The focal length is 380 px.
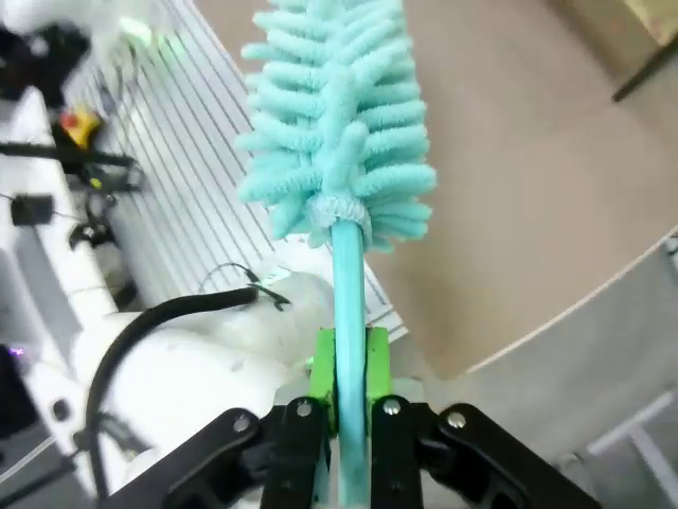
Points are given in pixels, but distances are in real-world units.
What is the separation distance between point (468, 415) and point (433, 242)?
0.377 metres

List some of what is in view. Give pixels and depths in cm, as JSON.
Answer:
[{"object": "teal duster", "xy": [337, 118], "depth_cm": 11.7}]

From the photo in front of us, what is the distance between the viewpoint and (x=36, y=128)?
2.410 feet

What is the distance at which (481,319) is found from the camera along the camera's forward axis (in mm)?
446

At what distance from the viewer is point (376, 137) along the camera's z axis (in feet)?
0.398

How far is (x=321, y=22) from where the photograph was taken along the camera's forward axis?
0.410ft

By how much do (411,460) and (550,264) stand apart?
0.410m

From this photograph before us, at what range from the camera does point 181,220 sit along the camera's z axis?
733 mm

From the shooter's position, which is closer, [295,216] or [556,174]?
[295,216]

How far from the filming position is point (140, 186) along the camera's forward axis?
75.5cm

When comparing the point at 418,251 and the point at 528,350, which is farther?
the point at 528,350

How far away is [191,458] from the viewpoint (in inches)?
3.13

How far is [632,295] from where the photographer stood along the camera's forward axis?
1.108 metres

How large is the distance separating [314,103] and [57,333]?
956mm

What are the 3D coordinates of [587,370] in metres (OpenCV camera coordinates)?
(0.928, 0.408, 1.179)

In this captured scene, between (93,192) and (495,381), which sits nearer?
(93,192)

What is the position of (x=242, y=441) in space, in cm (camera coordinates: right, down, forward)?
(-2.5, 4.6, 8.8)

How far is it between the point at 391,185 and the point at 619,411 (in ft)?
5.307
